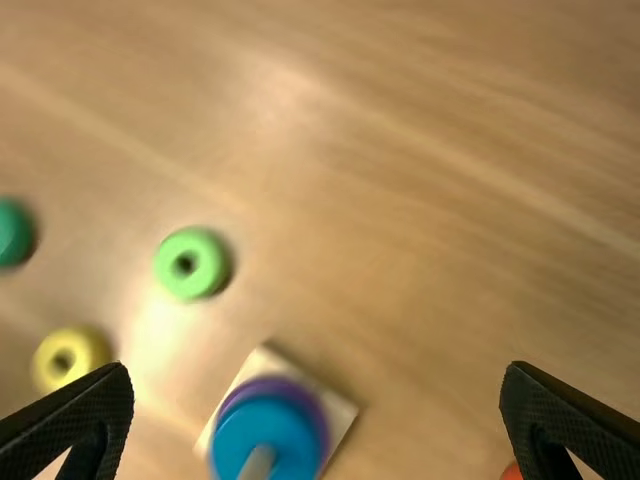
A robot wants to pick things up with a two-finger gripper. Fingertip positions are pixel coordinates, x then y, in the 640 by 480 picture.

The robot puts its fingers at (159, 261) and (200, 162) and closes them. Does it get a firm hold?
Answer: No

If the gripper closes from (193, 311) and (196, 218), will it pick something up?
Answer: Yes

